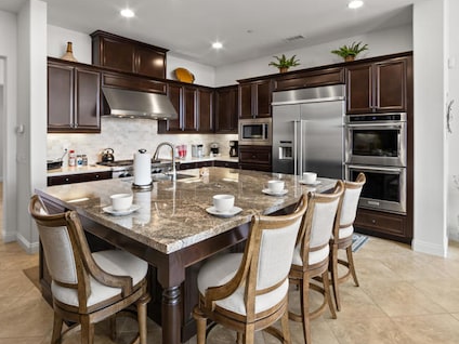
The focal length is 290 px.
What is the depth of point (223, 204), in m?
1.538
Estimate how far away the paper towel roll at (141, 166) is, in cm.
224.6
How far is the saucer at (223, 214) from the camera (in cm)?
154.4
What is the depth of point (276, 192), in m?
2.053
